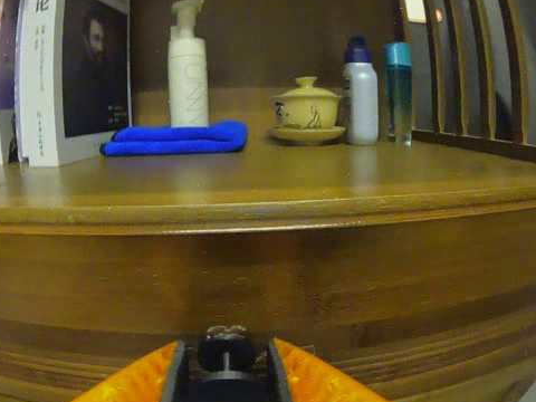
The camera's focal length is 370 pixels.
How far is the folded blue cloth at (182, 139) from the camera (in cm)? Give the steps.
True span ~ 14.1 cm
Edge pixels: (105, 144), (247, 135)
Span in pixels = sqrt((247 - 105)**2 + (144 - 135)**2) = 142 px
Distance = focal length * true span / span in pixels = 370 * 14.1 / 142 = 36.7 cm
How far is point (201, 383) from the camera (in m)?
0.117
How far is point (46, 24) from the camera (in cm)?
25.9
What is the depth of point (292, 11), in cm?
45.4
